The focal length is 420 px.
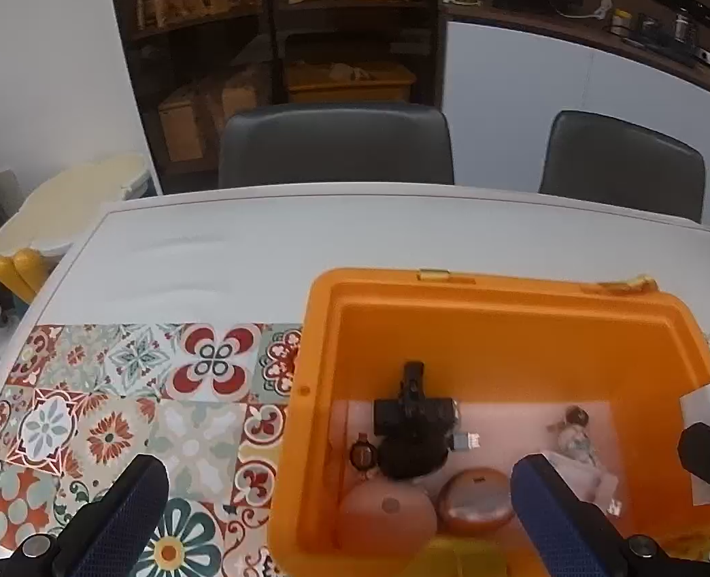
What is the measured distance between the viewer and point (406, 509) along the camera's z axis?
0.254 metres

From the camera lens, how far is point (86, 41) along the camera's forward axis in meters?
1.084

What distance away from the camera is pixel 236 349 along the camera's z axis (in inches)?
16.39

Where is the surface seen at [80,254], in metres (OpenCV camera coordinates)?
(-0.430, -0.066, 0.558)

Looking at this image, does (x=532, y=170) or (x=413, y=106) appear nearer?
(x=413, y=106)

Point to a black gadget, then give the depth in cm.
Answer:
[413,416], 31.0 cm

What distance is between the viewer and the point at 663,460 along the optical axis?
0.791ft

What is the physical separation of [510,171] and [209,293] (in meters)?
0.920

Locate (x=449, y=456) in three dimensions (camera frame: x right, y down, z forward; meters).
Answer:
(0.078, 0.134, 0.311)

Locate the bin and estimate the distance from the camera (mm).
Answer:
[324, 422], 213 mm

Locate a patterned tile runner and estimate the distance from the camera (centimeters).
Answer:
[107, 422], 34.9 centimeters

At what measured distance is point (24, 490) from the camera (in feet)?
0.932

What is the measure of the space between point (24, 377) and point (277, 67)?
0.953 meters

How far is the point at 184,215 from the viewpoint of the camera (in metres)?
0.613

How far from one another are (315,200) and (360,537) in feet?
1.595

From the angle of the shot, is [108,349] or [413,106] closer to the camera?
[108,349]

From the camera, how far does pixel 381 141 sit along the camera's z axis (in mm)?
641

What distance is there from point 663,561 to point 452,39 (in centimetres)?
104.5

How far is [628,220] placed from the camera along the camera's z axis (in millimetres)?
611

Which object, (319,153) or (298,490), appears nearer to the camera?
(298,490)
